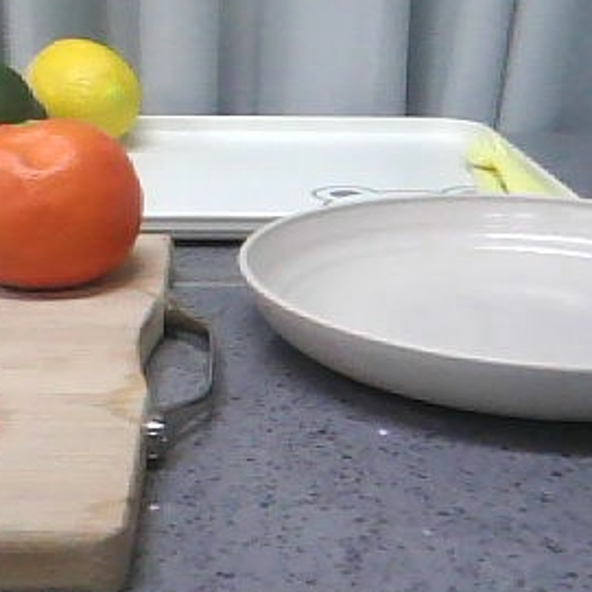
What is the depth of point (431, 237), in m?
0.456
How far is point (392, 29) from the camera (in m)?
0.735
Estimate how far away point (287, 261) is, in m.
0.422
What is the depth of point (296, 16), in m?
0.752
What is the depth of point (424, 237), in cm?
45.6
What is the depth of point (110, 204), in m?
0.365
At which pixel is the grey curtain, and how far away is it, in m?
(531, 9), 0.734 m
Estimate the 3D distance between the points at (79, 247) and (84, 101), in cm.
31.4
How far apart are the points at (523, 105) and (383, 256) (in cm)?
37.4
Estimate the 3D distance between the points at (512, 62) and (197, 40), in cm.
21.9
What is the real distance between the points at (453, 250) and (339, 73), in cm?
33.7
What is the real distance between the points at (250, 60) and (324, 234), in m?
0.418
